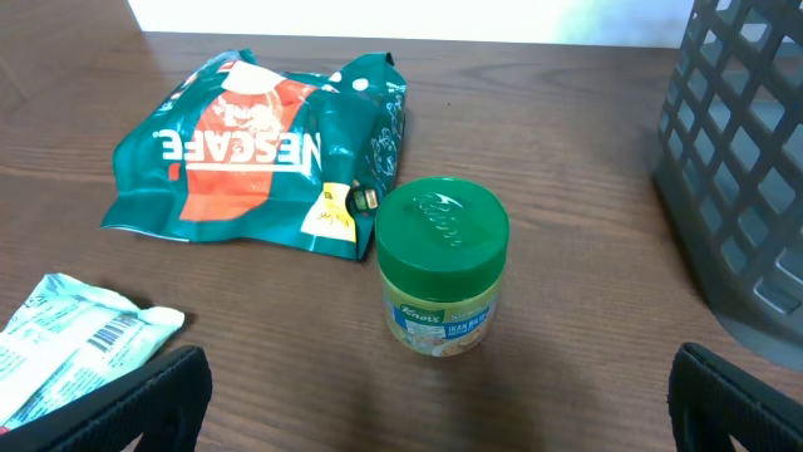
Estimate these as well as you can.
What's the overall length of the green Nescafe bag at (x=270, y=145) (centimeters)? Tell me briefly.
Looks like 20 centimetres.
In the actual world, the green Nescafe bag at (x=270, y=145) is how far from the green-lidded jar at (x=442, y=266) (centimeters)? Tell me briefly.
Roughly 17 centimetres in a straight line.
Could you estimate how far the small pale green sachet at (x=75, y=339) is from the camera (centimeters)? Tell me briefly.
I'd say 21 centimetres.
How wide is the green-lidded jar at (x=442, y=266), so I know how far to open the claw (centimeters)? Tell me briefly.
My estimate is 6 centimetres.
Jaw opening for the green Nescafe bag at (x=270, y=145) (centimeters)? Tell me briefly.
Looks like 12 centimetres.
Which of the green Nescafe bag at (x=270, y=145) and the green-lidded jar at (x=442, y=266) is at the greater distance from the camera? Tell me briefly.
The farther one is the green Nescafe bag.
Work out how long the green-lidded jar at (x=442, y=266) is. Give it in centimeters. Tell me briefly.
It's about 10 centimetres long.
